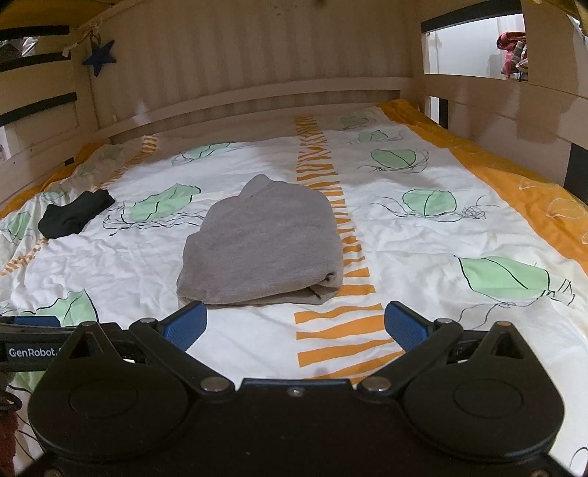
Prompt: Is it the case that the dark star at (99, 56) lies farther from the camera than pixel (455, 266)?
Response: Yes.

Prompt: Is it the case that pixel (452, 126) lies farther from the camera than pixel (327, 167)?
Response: Yes.

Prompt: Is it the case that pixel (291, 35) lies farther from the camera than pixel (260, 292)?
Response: Yes.

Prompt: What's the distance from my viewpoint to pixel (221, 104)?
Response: 49.1 in.

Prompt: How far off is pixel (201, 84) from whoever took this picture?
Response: 47.5 in.

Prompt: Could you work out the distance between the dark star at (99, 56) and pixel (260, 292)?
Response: 68.9 in.

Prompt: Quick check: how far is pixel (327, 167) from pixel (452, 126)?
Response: 25.2 in.

